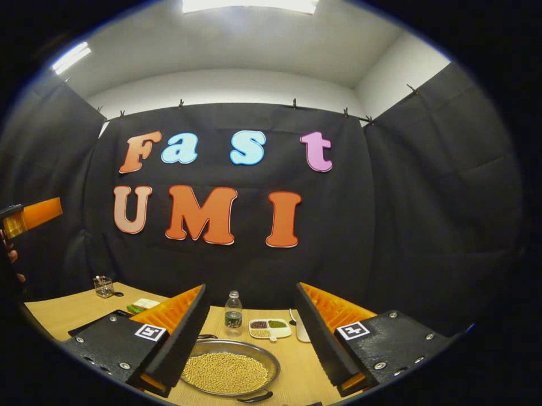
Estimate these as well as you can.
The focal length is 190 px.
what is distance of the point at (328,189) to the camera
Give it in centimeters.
93.9 cm

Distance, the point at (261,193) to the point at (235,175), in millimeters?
164 mm

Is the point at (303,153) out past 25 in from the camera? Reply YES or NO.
YES

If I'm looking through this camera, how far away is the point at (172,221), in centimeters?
81.3 cm

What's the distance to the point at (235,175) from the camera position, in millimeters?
897 mm

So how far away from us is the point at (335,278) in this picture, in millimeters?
849 mm

